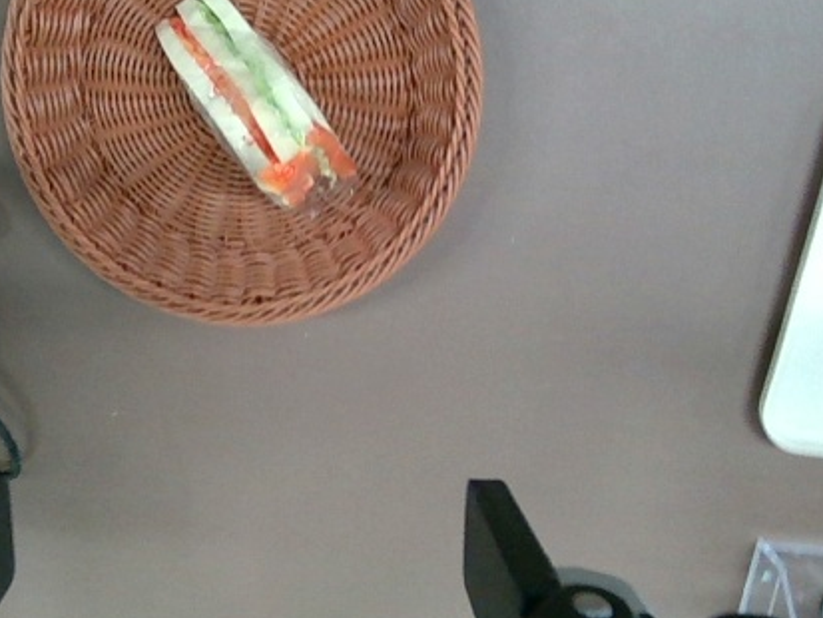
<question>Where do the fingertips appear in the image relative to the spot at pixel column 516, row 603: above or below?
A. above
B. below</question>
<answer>A.</answer>
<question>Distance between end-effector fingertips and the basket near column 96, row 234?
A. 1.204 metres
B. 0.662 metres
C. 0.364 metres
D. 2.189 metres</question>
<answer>C.</answer>
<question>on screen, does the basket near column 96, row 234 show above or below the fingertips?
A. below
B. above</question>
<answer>B.</answer>
